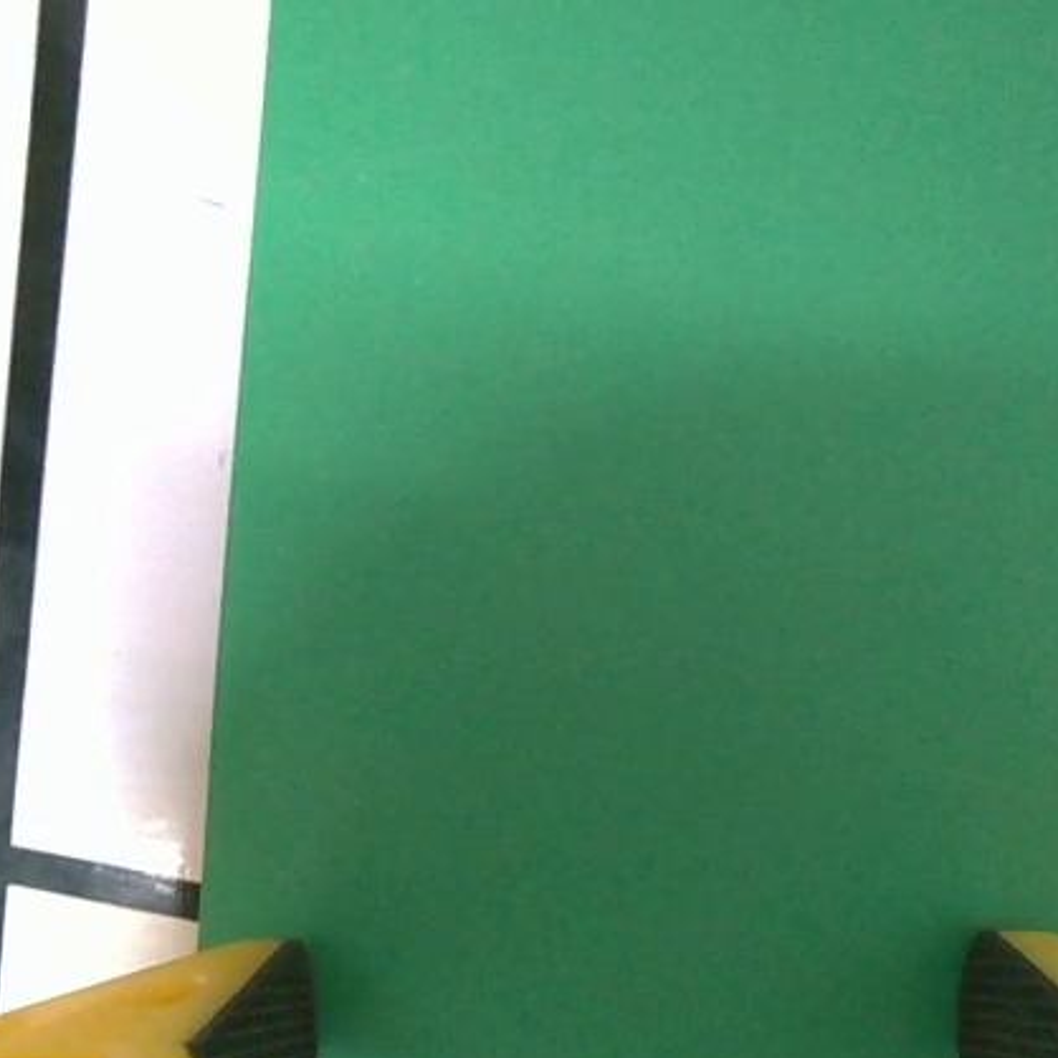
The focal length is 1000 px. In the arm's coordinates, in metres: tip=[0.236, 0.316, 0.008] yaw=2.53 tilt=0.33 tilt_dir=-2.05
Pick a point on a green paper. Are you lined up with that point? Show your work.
Green paper: at (811, 431)
Spot straight below the gripper: (639, 981)
Gap right in the image ~ 0.015 m
Gap up in the image ~ 0.051 m
Image right, in the arm's axes = (cos(yaw), sin(yaw)) = (cos(2.53), sin(2.53)) = (-0.819, 0.574)
Image up, in the arm's axes = (-sin(yaw), cos(yaw)) = (-0.574, -0.819)
Move = gap right * image right + gap up * image up = 0.015 * (-0.819, 0.574) + 0.051 * (-0.574, -0.819) = (-0.042, -0.033) m
Goal = tip + move = (0.236, 0.316) + (-0.042, -0.033) = (0.194, 0.283) m
Distance to move = sqrt((-0.042)**2 + (-0.033)**2) = 0.053 m
Lined up (within 0.02 m)? 0.053 >= 0.02, so no
